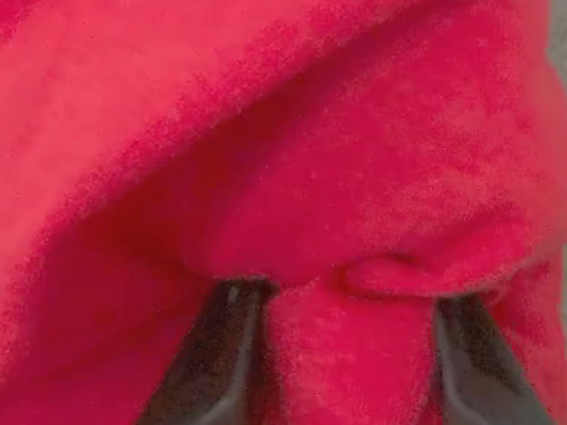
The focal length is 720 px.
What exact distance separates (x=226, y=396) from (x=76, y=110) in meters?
0.037

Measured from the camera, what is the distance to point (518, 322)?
94 mm

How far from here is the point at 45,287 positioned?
0.086 metres

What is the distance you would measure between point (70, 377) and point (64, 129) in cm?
3.5

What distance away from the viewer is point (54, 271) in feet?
0.284

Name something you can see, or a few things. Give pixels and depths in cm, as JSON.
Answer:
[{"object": "garment", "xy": [118, 41], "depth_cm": 8.6}]

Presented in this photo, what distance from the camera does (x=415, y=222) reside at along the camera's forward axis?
0.086 meters

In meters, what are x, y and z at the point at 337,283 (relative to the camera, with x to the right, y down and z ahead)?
(0.007, 0.009, 0.090)

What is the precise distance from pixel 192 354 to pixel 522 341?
0.044 m

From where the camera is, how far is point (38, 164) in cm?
8.5

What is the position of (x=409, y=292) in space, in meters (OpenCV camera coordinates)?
(0.016, 0.010, 0.087)

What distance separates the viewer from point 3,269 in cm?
8.4

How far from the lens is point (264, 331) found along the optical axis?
0.092 m

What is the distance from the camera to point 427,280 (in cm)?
8.7
